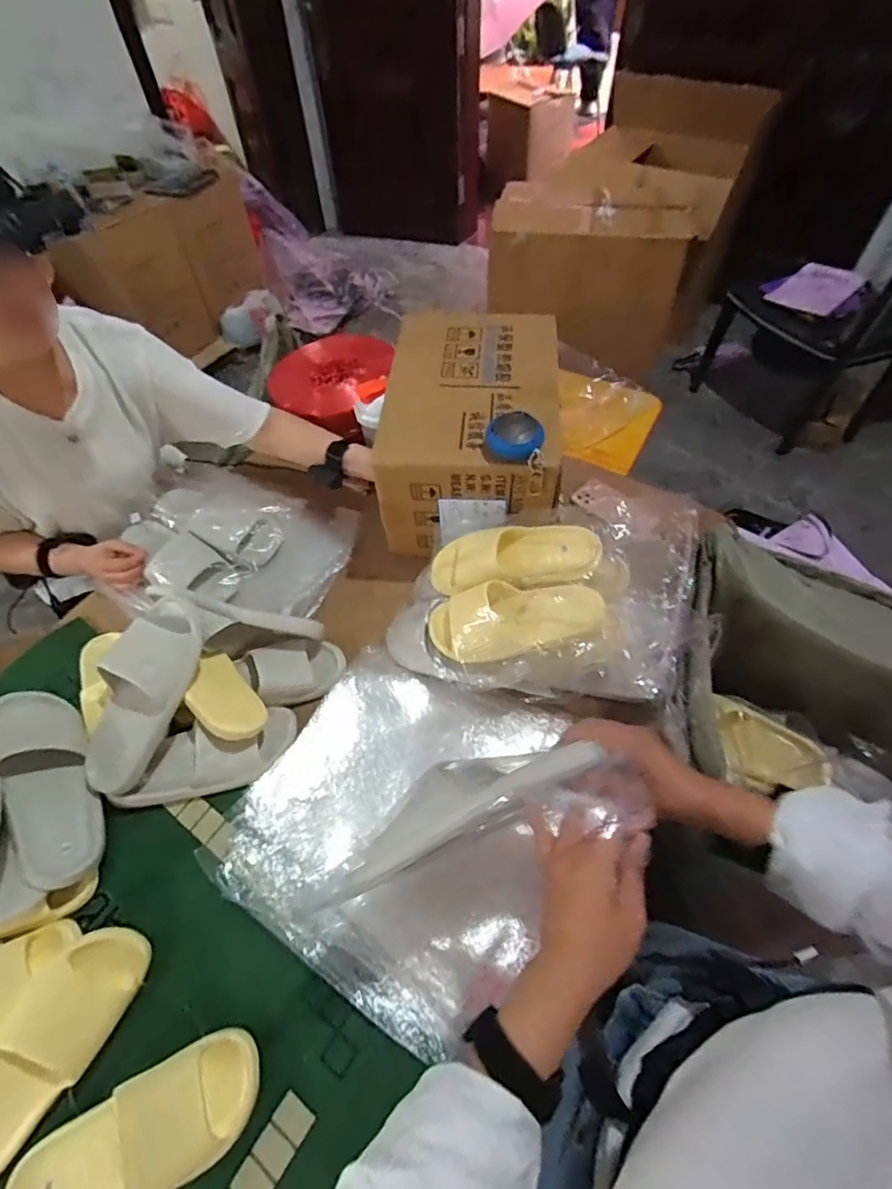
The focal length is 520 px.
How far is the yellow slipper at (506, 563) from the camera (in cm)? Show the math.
Opposite edges: (431, 565), (602, 549)
Actual size parallel to the image plane ≈ 24.9 cm
Size in pixels = sqrt((602 - 431)^2 + (565 - 549)^2) = 172 px
Distance = focal length * actual size / size in pixels = 520 * 24.9 / 172 = 75.3 cm
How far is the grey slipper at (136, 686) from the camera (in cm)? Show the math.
Opposite edges: (182, 600), (94, 790)
Actual size parallel to the image plane ≈ 28.7 cm
Size in pixels = sqrt((182 - 94)^2 + (790 - 600)^2) = 209 px
Distance = focal length * actual size / size in pixels = 520 * 28.7 / 209 = 71.4 cm
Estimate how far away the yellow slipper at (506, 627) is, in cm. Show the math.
Opposite edges: (429, 639), (600, 594)
Actual size parallel to the image plane ≈ 24.0 cm
Size in pixels = sqrt((600 - 429)^2 + (639 - 594)^2) = 177 px
Distance = focal length * actual size / size in pixels = 520 * 24.0 / 177 = 70.5 cm
